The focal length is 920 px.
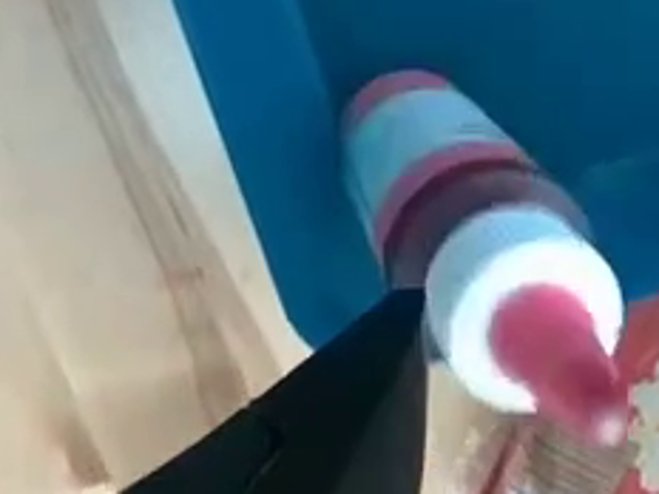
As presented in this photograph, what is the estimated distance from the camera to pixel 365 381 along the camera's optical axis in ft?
0.267

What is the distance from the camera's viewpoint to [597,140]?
0.226m

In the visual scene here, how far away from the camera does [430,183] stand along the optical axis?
15.7 cm

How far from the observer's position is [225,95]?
168 mm

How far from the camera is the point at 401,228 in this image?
0.508 feet

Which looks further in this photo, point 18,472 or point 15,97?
point 18,472

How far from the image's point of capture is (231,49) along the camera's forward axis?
17.7cm

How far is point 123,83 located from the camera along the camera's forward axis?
0.780 feet

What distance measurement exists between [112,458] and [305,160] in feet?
0.395

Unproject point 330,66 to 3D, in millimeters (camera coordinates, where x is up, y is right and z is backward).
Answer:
(45, 1, -229)

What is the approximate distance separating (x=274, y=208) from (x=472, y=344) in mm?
62

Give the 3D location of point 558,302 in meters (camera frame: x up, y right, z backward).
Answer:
(-0.008, 0.031, -0.124)

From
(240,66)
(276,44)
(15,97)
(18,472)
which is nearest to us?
(240,66)

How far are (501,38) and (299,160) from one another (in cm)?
6.3

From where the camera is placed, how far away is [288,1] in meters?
0.224

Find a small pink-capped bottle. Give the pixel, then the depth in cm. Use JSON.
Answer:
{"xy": [487, 248], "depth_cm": 12.9}

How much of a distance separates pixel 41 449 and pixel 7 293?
0.047 meters

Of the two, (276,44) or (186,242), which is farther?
(186,242)
